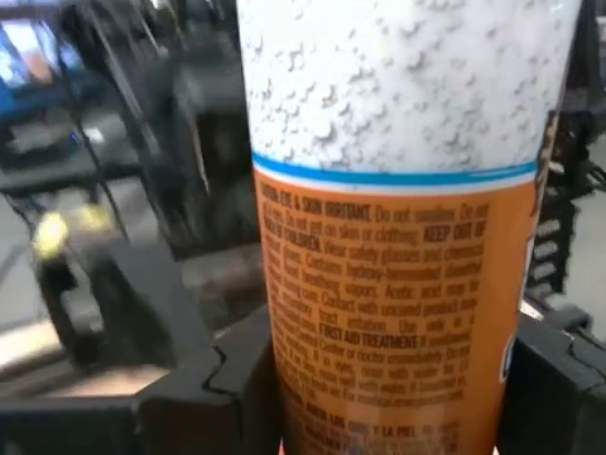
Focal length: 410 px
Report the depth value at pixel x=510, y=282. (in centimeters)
6.1 centimeters or so.
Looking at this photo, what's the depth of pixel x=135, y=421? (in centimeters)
Approximately 3.6 centimeters.
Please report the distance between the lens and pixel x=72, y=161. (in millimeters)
I'd say 967 millimeters.
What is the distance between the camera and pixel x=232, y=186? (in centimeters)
Approximately 20.4 centimeters.
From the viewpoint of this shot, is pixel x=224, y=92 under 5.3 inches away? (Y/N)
N
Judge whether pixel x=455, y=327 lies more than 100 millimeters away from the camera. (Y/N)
N
